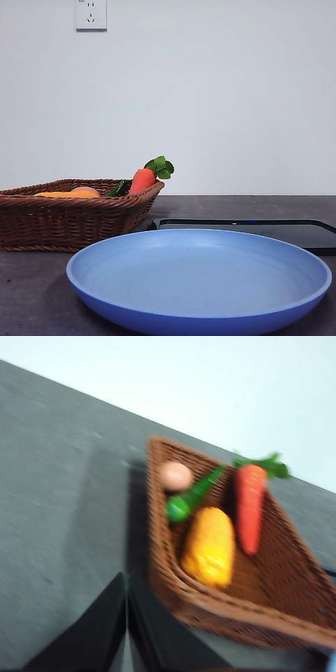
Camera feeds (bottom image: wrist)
Am I, at my fingertips, closer than 10cm to the basket seen at (233, 617)? Answer yes or no. no
Am I, at my fingertips, closer than 47cm to the corn seen at (209, 546)? Answer yes or no. yes
Am I, at my fingertips, closer than 39cm to the green vegetable seen at (191, 496)? Answer yes or no. yes
